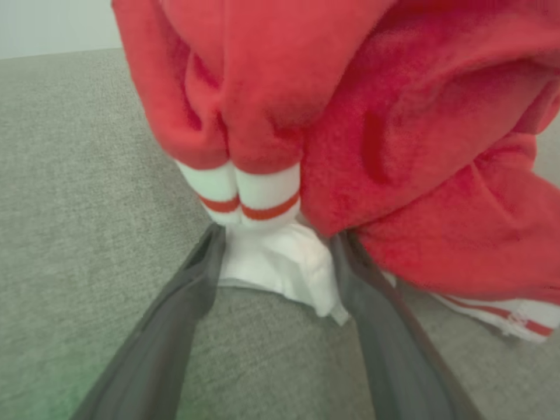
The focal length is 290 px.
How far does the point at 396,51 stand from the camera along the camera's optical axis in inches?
2.70

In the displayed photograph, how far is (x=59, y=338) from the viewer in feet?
0.234

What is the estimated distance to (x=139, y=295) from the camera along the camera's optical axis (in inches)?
3.26

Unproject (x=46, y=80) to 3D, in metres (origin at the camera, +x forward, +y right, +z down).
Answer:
(0.156, -0.136, -0.076)

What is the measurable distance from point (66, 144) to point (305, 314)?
4.86 inches

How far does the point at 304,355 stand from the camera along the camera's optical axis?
3.25 inches

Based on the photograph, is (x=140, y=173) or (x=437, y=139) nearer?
(x=437, y=139)

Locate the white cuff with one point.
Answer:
[279, 262]

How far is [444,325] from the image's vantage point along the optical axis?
3.84 inches

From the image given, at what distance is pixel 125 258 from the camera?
90 mm

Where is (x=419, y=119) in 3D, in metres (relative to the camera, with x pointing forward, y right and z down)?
(0.075, 0.037, -0.024)

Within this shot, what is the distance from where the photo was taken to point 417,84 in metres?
0.069

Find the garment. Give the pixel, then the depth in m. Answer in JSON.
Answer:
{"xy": [396, 145], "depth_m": 0.078}

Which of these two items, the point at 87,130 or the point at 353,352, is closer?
the point at 353,352

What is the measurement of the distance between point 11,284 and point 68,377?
35 mm

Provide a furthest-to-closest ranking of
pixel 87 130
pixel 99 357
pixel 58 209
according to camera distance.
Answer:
pixel 87 130 → pixel 58 209 → pixel 99 357

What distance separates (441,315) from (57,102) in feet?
0.667

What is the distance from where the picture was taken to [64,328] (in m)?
0.073

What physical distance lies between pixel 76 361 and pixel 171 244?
42 mm
